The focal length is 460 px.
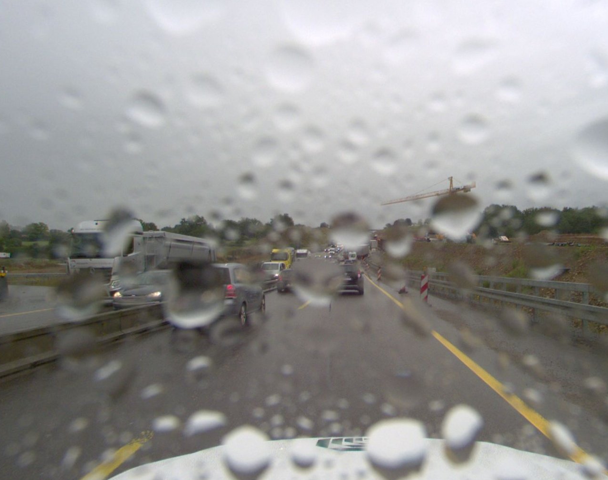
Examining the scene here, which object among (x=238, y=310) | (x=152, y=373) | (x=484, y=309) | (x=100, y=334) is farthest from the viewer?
(x=484, y=309)

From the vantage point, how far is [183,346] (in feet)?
34.0

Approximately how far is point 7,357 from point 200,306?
13.6 feet

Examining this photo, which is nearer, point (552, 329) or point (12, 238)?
point (552, 329)

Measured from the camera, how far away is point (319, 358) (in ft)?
24.4

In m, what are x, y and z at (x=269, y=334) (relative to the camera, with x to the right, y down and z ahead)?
(-0.74, 2.12, 10.47)

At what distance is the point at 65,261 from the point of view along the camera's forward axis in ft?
63.4

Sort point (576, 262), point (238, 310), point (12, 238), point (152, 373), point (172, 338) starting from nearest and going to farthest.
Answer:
point (172, 338), point (238, 310), point (152, 373), point (12, 238), point (576, 262)

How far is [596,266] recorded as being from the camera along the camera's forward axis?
21282 millimetres

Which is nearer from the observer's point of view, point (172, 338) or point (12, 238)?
point (172, 338)

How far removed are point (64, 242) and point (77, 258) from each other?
752 millimetres

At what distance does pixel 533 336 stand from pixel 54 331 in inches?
357

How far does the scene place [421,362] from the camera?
16450mm

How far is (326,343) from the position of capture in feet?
29.6

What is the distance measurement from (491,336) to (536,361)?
97.9 inches

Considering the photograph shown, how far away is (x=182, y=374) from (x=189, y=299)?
1.62m

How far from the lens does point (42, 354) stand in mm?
7651

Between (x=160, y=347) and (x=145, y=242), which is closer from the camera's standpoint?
(x=160, y=347)

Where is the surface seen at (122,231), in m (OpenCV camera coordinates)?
(-7.30, -0.27, 19.69)

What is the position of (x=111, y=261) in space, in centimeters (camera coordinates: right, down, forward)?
(-767, 91, 1944)

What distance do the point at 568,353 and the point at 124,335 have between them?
889 cm

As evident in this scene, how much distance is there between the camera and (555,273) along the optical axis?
24889 millimetres

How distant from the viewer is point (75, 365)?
7.53 meters
